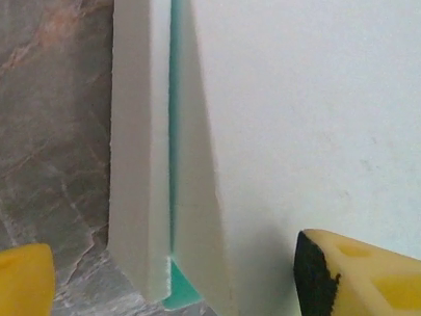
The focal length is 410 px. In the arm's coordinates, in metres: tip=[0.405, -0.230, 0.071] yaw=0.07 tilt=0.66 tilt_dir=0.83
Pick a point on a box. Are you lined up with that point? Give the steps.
Box: pixel (329, 110)
Where the gripper would land if it went straight down: (144, 232)
Offset right in the image ≈ 0.048 m
Offset up in the image ≈ 0.031 m
Image right, in the arm's axes = (cos(yaw), sin(yaw)) = (cos(0.07), sin(0.07)) = (0.998, 0.070)
Image up, in the arm's axes = (-sin(yaw), cos(yaw)) = (-0.070, 0.998)
Move = offset right * image right + offset up * image up = 0.048 * (0.998, 0.070) + 0.031 * (-0.070, 0.998) = (0.046, 0.034) m
Goal = tip + move = (0.405, -0.230) + (0.046, 0.034) = (0.451, -0.196) m
Distance to move = sqrt(0.046^2 + 0.034^2) = 0.057 m
Lined up (within 0.02 m)? 0.057 >= 0.02, so no
